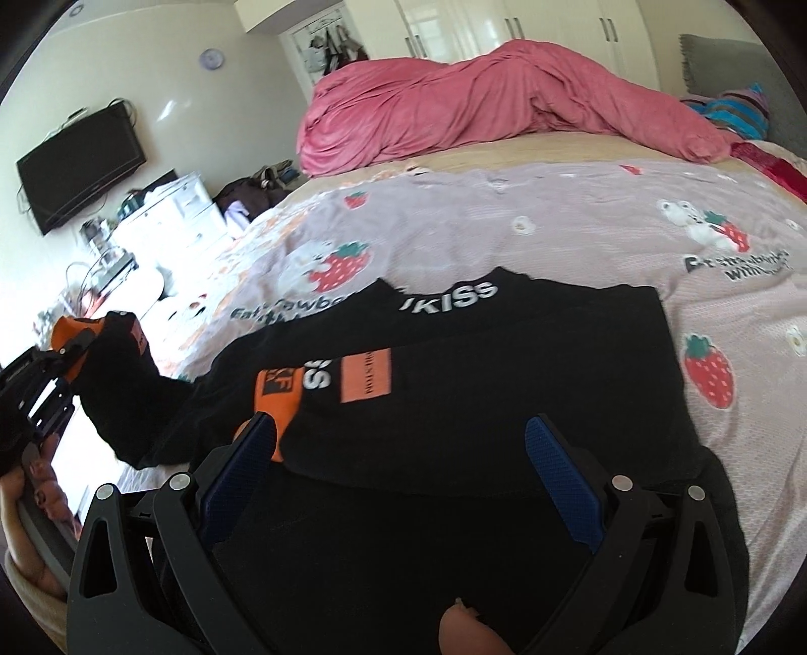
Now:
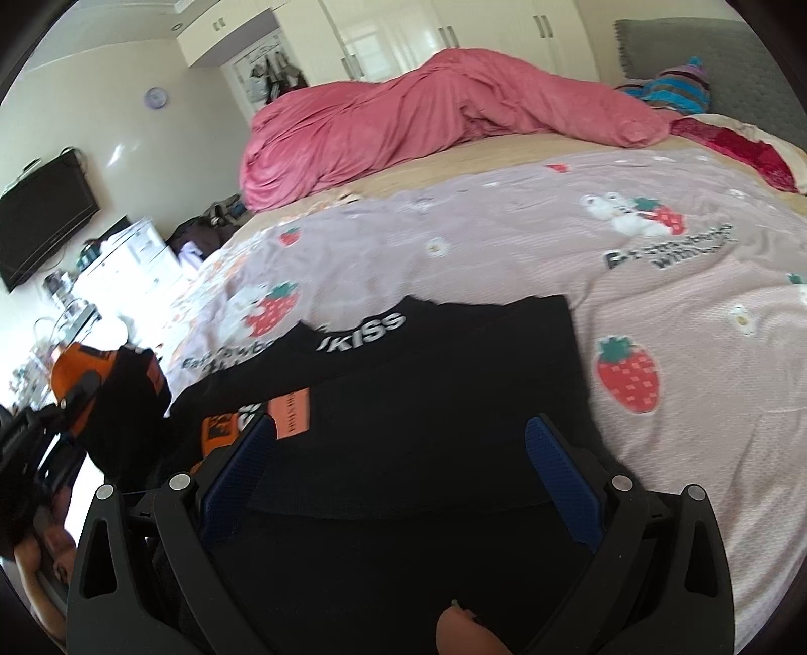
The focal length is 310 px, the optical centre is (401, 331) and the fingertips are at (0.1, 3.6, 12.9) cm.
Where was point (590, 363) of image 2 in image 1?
[679, 355]
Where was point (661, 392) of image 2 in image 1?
[735, 392]
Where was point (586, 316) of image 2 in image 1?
[671, 311]
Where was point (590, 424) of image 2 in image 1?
[686, 411]
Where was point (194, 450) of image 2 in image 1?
[245, 405]
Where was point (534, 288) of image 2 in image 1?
[622, 278]
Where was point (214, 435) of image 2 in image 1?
[271, 391]
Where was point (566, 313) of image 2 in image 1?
[658, 305]
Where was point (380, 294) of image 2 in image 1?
[465, 263]
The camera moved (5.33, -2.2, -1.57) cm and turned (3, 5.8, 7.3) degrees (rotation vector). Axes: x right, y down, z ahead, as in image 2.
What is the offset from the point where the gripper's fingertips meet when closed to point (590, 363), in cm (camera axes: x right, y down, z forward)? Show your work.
Same point in image 1: (679, 355)
Lens distortion: too large to triangulate
Depth by eye ≈ 20.2 cm
Right of the camera ≈ 14.3 cm
Down from the camera ≈ 2.4 cm
Offset = (right, down, depth) - fingertips = (14.3, 2.4, 20.2) - (0.1, 3.6, 12.9) = (14.2, -1.2, 7.3) cm
If I closed now, would that point be between the fingertips? no
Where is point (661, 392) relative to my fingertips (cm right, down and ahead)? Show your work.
Same point in image 1: (735, 392)
Lens distortion: too large to triangulate
Depth by eye ≈ 16.0 cm
Right of the camera ≈ 18.6 cm
Down from the camera ≈ 4.4 cm
Offset = (right, down, depth) - fingertips = (18.6, 4.4, 16.0) - (0.1, 3.6, 12.9) = (18.5, 0.8, 3.1) cm
If I closed now, would that point be between the fingertips? no
